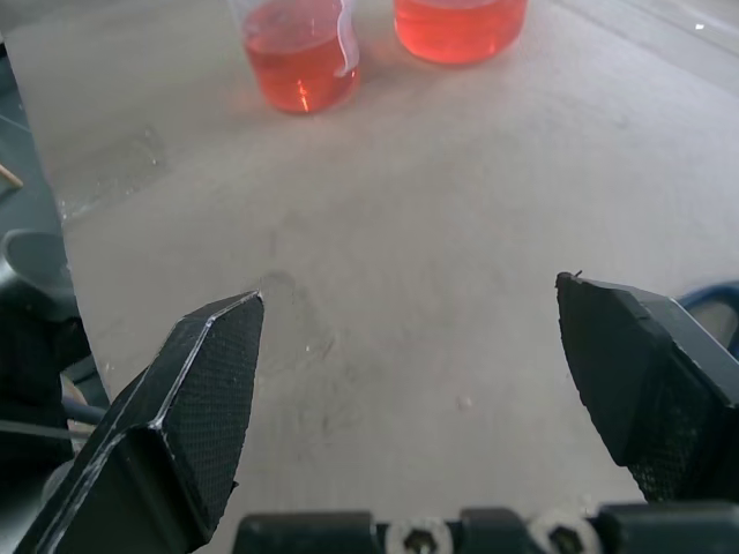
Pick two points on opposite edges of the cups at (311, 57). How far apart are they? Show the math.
Actual size ≈ 6.2 cm
Edges: (248, 57), (357, 57)
Size in pixels = 357 - 248 = 109 px
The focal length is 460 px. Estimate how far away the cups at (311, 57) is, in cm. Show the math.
Depth = focal length · actual size / size in pixels = 460 · 6.2 / 109 = 26.2 cm
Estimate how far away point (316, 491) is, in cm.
16.2
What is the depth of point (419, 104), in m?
0.270
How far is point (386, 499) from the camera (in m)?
0.158
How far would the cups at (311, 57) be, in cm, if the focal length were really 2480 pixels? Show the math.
Depth = focal length · actual size / size in pixels = 2480 · 6.2 / 109 = 141.1 cm
